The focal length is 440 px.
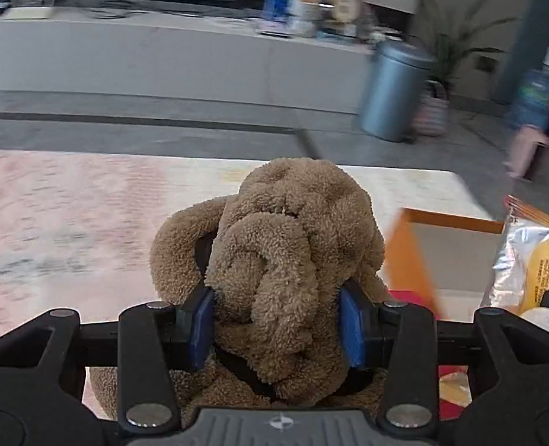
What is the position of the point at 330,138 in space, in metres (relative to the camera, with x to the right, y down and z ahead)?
(0.218, -0.326, 1.693)

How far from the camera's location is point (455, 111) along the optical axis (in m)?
2.27

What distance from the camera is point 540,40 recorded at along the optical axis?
2112 millimetres

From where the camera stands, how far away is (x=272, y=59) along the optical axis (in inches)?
65.95

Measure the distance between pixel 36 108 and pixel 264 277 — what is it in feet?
5.30

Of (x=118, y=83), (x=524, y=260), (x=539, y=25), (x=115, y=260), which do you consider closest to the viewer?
(x=524, y=260)

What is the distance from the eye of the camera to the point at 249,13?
1767 millimetres

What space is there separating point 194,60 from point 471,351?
168.7 cm

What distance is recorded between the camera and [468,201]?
708 mm

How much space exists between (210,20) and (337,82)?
23.36 inches

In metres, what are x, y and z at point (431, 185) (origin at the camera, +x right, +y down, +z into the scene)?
(0.267, -0.060, 0.723)

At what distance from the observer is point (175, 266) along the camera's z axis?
6.03 inches

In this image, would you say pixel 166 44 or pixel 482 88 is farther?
pixel 482 88

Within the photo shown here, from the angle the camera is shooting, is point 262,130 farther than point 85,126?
Yes

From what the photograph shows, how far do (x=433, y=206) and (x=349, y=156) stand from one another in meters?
0.96

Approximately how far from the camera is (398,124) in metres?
1.76

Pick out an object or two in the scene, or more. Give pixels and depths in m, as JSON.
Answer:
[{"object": "mat", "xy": [0, 235], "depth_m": 0.432}]

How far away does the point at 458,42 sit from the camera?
1.84 meters
